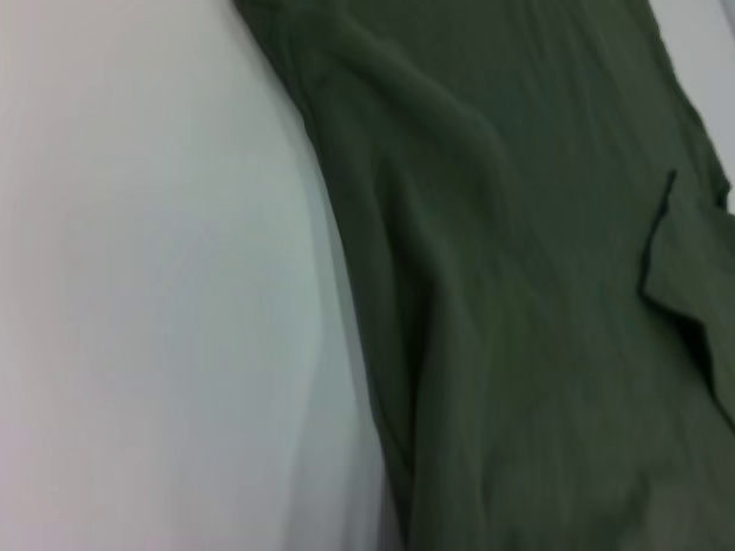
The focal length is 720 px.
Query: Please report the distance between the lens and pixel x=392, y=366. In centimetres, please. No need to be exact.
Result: Its depth is about 25 cm.
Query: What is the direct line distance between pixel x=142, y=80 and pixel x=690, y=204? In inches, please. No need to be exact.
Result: It's about 18 in.
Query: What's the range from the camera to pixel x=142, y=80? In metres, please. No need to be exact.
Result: I'd estimate 0.23 m.
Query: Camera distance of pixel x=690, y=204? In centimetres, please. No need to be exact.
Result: 55 cm.
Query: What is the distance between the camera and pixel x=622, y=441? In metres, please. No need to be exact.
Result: It's about 0.35 m away.
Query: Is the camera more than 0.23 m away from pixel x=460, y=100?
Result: yes
